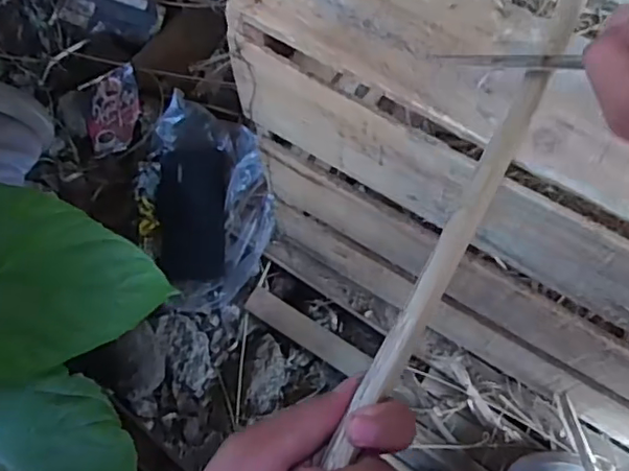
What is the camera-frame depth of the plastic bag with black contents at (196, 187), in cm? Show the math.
Edges: (174, 90), (230, 301)
Actual size across the line of sight ≈ 26.5 cm
Size in the image = √((230 − 174)² + (301 − 90)²) = 218 px
Focal length ≈ 590 px
Distance = focal length × actual size / size in the image = 590 × 26.5 / 218 = 71.7 cm
